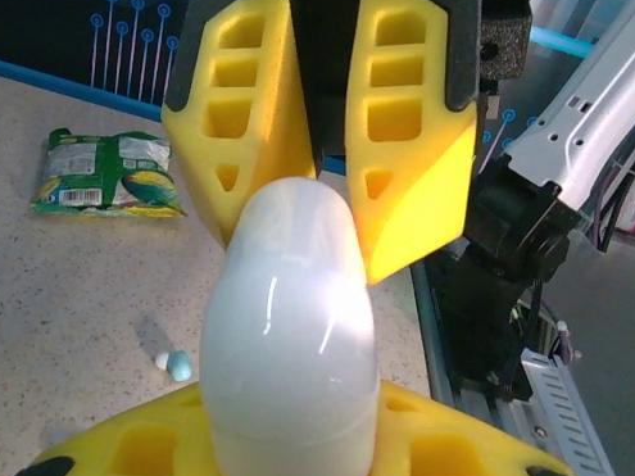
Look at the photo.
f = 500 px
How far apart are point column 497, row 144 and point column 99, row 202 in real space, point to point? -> ~54.5 cm
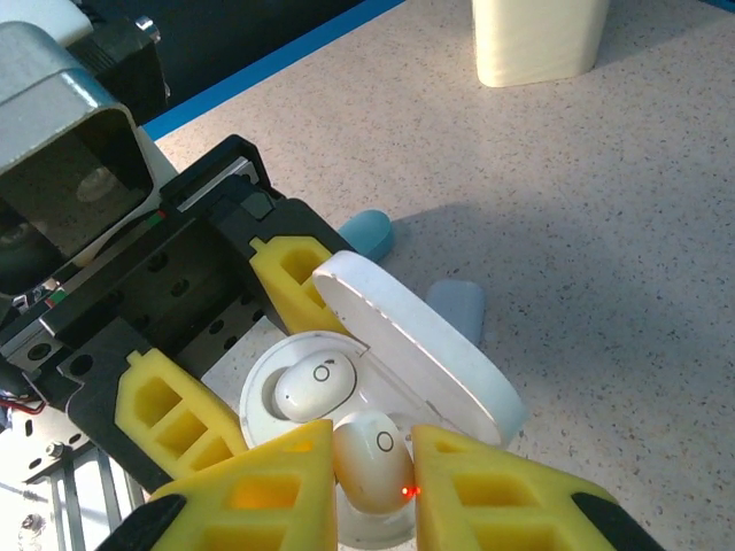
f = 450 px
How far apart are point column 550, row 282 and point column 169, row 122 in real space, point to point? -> ~52.4 cm
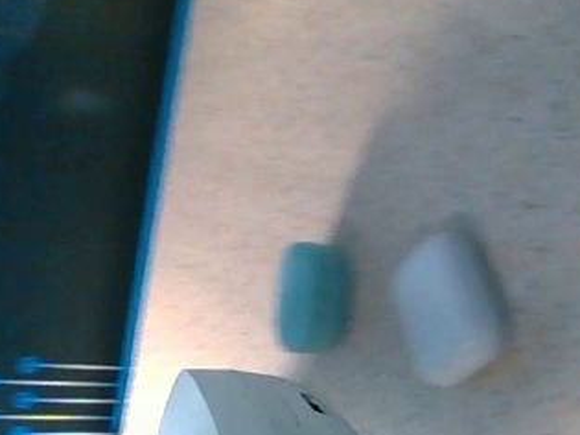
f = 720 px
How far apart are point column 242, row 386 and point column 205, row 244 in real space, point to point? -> ~47.5 cm
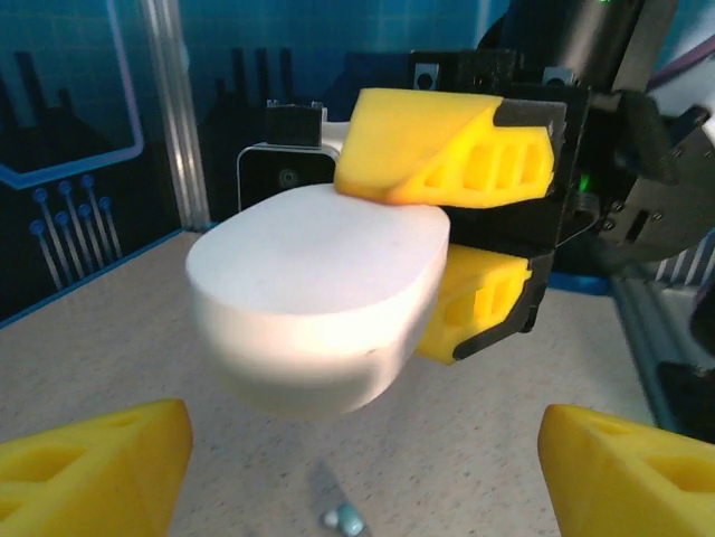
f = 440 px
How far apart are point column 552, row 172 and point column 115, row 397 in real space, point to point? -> ~43.5 cm
